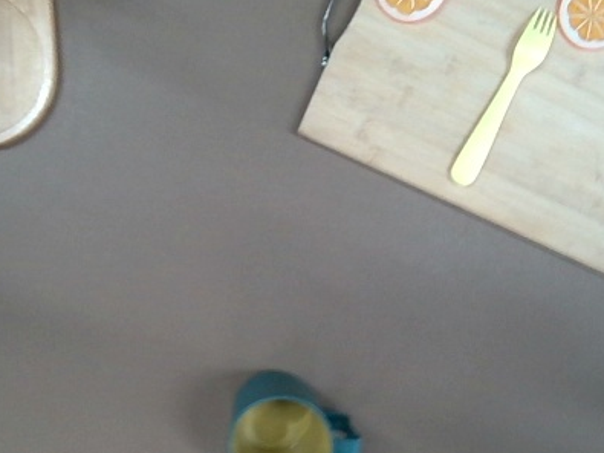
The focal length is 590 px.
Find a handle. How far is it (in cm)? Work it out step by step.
Position in the image: (471, 158)
Opposite edges: (458, 184), (514, 73)
Span in the image = √((514 - 458)² + (184 - 73)²) = 124 px
Real span ≈ 10.2 cm
Depth = focal length · real span / span in the image = 590 · 10.2 / 124 = 48.5 cm
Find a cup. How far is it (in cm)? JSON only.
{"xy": [288, 441], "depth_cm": 52.8}
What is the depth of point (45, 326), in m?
0.537
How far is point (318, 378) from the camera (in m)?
0.547
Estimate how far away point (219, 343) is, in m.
0.541
